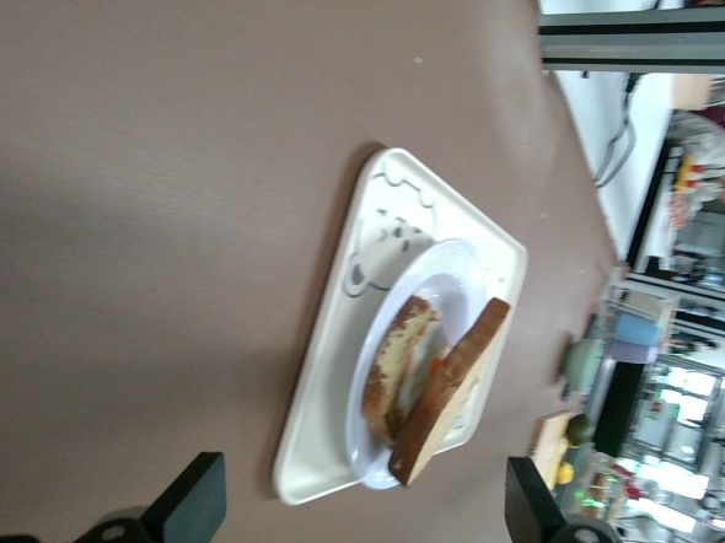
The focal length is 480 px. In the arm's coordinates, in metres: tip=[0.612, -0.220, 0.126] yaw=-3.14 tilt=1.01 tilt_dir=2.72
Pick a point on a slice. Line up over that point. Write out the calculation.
Slice: pixel (435, 412)
Spot straight below the gripper: (153, 364)
Gap right in the picture ≈ 0.123 m
Gap up in the picture ≈ -0.072 m
Picture right, in the arm's axes = (cos(yaw), sin(yaw)) = (cos(-3.14), sin(-3.14)) = (-1.000, -0.002)
Picture up, in the arm's axes = (-sin(yaw), cos(yaw)) = (0.002, -1.000)
Move = gap right × picture right + gap up × picture up = 0.123 × (-1.000, -0.002) + (-0.072) × (0.002, -1.000) = (-0.123, 0.072) m
Target = tip + move = (0.612, -0.220) + (-0.123, 0.072) = (0.489, -0.148) m
Distance to move = √((-0.123)² + 0.072²) = 0.143 m
Already lined up (within 0.02 m)? 0.143 ≥ 0.02, so no
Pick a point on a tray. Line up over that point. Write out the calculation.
Tray: pixel (406, 209)
Spot straight below the gripper: (153, 364)
Gap right in the picture ≈ 0.218 m
Gap up in the picture ≈ 0.029 m
Picture right, in the arm's axes = (cos(yaw), sin(yaw)) = (cos(-3.14), sin(-3.14)) = (-1.000, -0.002)
Picture up, in the arm's axes = (-sin(yaw), cos(yaw)) = (0.002, -1.000)
Move = gap right × picture right + gap up × picture up = 0.218 × (-1.000, -0.002) + 0.029 × (0.002, -1.000) = (-0.218, -0.029) m
Target = tip + move = (0.612, -0.220) + (-0.218, -0.029) = (0.394, -0.249) m
Distance to move = √((-0.218)² + (-0.029)²) = 0.220 m
Already lined up (within 0.02 m)? 0.220 ≥ 0.02, so no
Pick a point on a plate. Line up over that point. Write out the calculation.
Plate: pixel (446, 275)
Spot straight below the gripper: (153, 364)
Gap right in the picture ≈ 0.248 m
Gap up in the picture ≈ -0.034 m, after correcting for the viewing angle (in raw pixels, the point is above the landing spot)
Picture right, in the arm's axes = (cos(yaw), sin(yaw)) = (cos(-3.14), sin(-3.14)) = (-1.000, -0.002)
Picture up, in the arm's axes = (-sin(yaw), cos(yaw)) = (0.002, -1.000)
Move = gap right × picture right + gap up × picture up = 0.248 × (-1.000, -0.002) + (-0.034) × (0.002, -1.000) = (-0.248, 0.034) m
Target = tip + move = (0.612, -0.220) + (-0.248, 0.034) = (0.364, -0.186) m
Distance to move = √((-0.248)² + 0.034²) = 0.250 m
Already lined up (within 0.02 m)? 0.250 ≥ 0.02, so no
